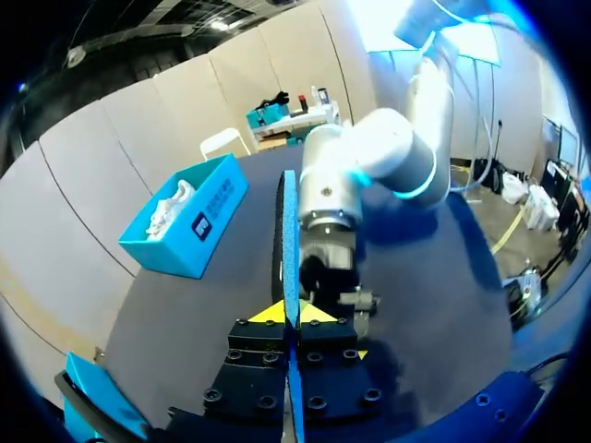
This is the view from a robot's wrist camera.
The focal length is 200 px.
> What is the depth value of the point at [355, 186]? No need to be exact.
27 cm.
> What is the depth value of the point at [319, 129]? No need to be exact.
32 cm.
> What is the depth value of the point at [374, 103]? No need to be exact.
151 cm.
> What is the depth value of the point at [166, 349]? No need to be exact.
29 cm.
